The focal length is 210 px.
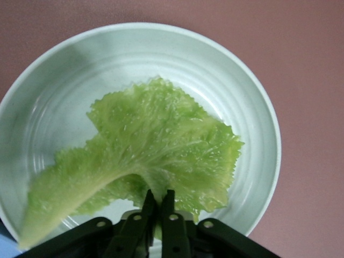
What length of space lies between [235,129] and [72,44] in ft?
0.411

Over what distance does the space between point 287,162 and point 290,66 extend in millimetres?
85

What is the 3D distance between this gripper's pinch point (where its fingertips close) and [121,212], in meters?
0.037

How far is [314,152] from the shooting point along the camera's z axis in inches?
7.60

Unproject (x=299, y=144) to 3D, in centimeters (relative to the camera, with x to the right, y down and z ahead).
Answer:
(11.4, 1.2, 18.8)

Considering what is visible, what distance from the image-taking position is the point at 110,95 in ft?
0.481

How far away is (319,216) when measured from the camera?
21.6 centimetres

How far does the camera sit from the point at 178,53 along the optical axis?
0.443 ft

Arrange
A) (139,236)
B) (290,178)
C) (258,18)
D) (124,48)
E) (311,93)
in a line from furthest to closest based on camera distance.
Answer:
1. (290,178)
2. (311,93)
3. (258,18)
4. (124,48)
5. (139,236)

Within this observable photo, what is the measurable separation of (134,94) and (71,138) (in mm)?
55

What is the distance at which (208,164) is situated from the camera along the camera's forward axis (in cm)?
15.6

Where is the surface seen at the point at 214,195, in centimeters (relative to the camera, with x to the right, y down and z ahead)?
(3.0, 4.9, 15.7)

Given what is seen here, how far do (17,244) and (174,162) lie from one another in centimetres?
12.0

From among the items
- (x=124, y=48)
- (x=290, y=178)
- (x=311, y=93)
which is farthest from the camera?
(x=290, y=178)

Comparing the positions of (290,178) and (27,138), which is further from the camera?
(290,178)

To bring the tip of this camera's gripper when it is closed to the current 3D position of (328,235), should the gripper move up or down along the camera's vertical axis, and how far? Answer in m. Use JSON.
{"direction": "down", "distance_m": 0.052}

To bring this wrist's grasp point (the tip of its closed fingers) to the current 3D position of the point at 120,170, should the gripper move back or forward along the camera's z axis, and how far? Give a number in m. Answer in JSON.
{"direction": "back", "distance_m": 0.018}

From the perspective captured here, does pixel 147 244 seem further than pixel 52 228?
No

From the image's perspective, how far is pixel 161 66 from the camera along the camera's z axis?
0.470 feet

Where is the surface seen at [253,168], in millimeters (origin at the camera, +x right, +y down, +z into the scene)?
(66, 30, 171)

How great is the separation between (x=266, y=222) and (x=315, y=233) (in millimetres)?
64

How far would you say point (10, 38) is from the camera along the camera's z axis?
13.1cm

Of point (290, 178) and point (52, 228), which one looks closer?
point (52, 228)

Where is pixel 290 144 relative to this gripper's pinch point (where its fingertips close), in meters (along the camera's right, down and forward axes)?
(0.115, -0.050, 0.022)

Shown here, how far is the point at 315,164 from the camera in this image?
197 mm

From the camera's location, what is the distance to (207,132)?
0.155m
